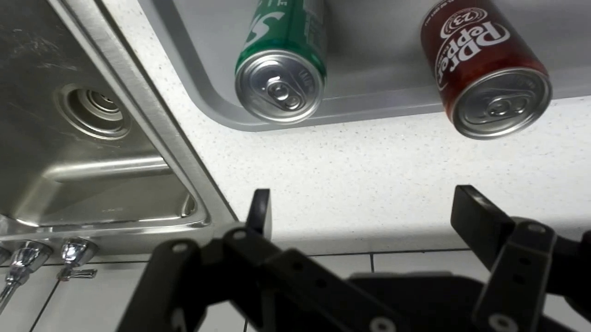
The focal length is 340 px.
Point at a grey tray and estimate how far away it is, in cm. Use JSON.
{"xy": [369, 65], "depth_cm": 30.2}
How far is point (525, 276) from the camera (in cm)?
8.3
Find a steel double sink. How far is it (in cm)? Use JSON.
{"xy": [157, 124], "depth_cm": 37.5}
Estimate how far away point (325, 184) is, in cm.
43.6
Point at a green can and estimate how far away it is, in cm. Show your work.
Position in the image: (282, 74)
Edge pixels: (236, 62), (324, 62)
Apparent size = 324 - 236 = 88 px
Actual size ≈ 5.0 cm
Depth = focal length * actual size / apparent size = 340 * 5.0 / 88 = 19.3 cm
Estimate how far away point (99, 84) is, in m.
0.51
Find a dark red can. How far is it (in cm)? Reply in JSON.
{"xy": [480, 60], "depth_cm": 19.6}
